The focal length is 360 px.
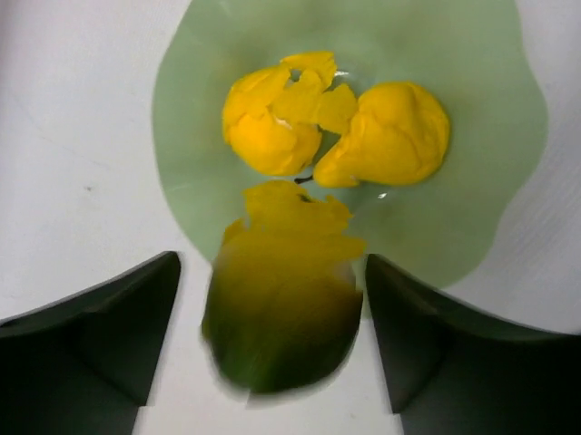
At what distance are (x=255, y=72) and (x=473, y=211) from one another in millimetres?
154

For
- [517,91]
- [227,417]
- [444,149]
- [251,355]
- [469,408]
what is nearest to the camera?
[469,408]

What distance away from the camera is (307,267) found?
126mm

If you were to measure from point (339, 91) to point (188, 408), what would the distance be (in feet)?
1.164

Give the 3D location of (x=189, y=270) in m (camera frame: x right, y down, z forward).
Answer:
(-0.088, 0.046, 0.331)

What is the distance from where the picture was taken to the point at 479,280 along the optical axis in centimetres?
25.7

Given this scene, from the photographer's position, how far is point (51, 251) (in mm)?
381

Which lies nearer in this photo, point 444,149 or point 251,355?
point 251,355

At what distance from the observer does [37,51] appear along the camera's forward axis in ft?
1.046

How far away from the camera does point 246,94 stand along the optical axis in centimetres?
21.5

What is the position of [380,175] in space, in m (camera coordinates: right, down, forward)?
(0.057, -0.027, 0.210)

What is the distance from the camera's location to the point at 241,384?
0.116m

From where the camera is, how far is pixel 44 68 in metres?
0.322

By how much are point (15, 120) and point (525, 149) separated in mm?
427

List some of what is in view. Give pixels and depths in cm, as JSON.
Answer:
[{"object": "pale mint-green wavy-rimmed bowl", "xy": [454, 208], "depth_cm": 21.1}, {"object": "round green-and-orange plastic fruit", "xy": [281, 317], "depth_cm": 11.7}]

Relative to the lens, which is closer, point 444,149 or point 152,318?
point 152,318

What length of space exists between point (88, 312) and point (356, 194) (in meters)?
0.207

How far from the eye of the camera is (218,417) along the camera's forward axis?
0.371 meters
